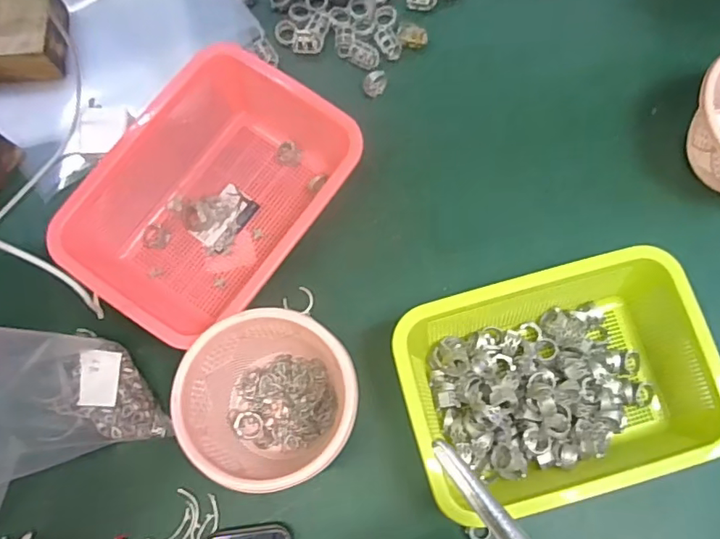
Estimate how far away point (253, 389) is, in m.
0.441
